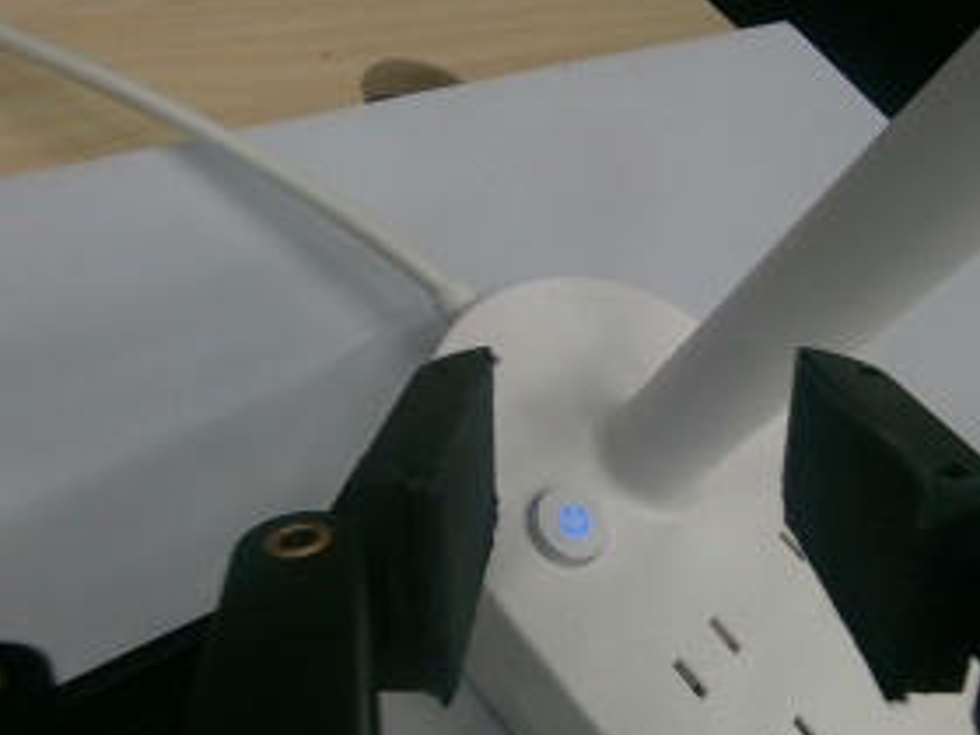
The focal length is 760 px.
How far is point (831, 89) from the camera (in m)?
0.402
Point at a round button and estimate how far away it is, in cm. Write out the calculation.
Pixel: (565, 523)
Opposite edges: (567, 491), (567, 565)
Size in the image = 565 - 491 = 74 px
Real size ≈ 1.4 cm
Depth = focal length × real size / size in the image = 760 × 1.4 / 74 = 14.4 cm
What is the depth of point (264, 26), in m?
0.270
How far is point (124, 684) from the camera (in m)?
0.062
